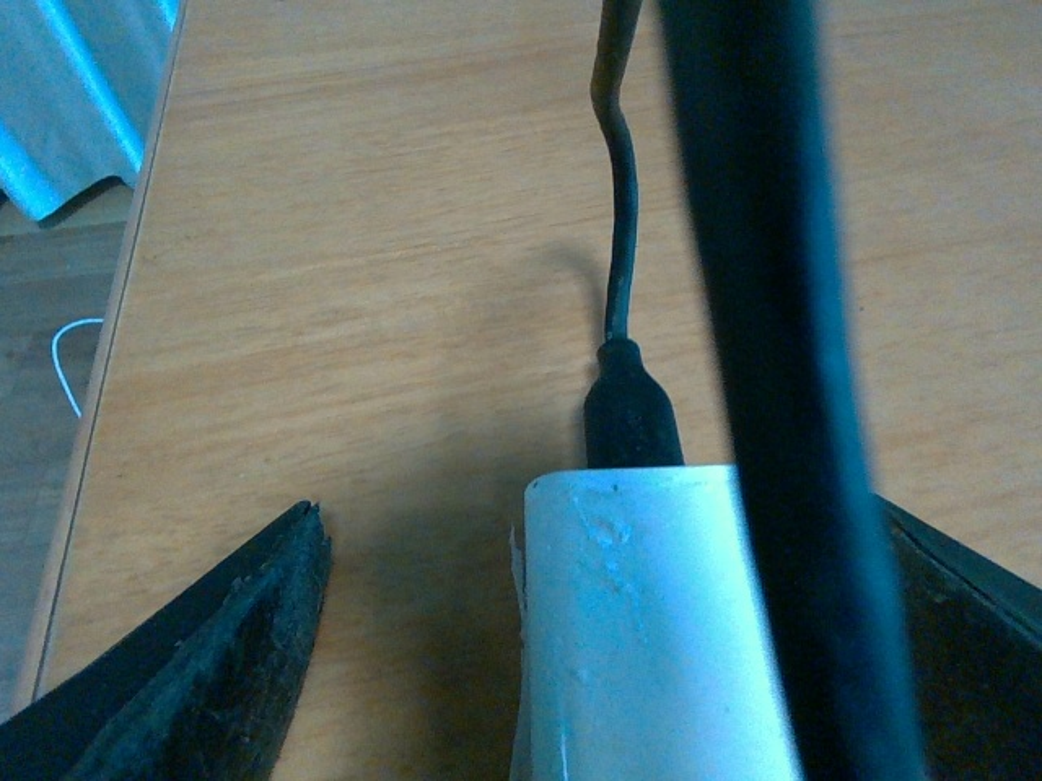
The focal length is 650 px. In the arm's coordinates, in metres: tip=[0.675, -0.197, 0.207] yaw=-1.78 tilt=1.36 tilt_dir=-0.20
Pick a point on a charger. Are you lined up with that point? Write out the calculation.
Charger: at (653, 633)
Where the gripper would land if lowered straight down: (577, 536)
Offset right in the picture ≈ 0.008 m
Offset up in the picture ≈ -0.021 m
Picture right, in the arm's axes = (cos(yaw), sin(yaw)) = (cos(-1.78), sin(-1.78)) = (-0.208, -0.978)
Picture up, in the arm's axes = (-sin(yaw), cos(yaw)) = (0.978, -0.208)
Move = offset right * picture right + offset up * picture up = 0.008 * (-0.208, -0.978) + (-0.021) * (0.978, -0.208) = (-0.022, -0.003) m
Goal = tip + move = (0.675, -0.197) + (-0.022, -0.003) = (0.653, -0.200) m
Distance to move = sqrt((-0.022)^2 + (-0.003)^2) = 0.022 m
Lined up (within 0.02 m)? 0.022 >= 0.02, so no
